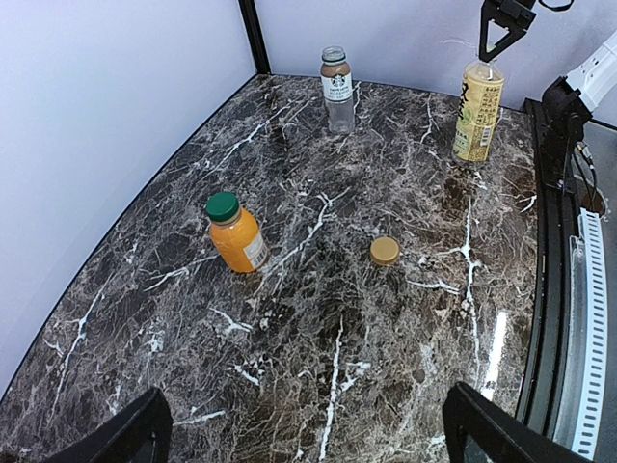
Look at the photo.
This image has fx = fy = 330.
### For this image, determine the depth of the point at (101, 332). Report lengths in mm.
~433 millimetres

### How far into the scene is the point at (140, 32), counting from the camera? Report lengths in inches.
~20.3 inches

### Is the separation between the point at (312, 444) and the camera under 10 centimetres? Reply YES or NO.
NO

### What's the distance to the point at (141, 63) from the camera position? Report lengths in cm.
~54.6 centimetres

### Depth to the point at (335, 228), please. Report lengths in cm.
~48.2 centimetres

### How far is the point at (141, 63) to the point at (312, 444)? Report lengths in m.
~0.697 metres

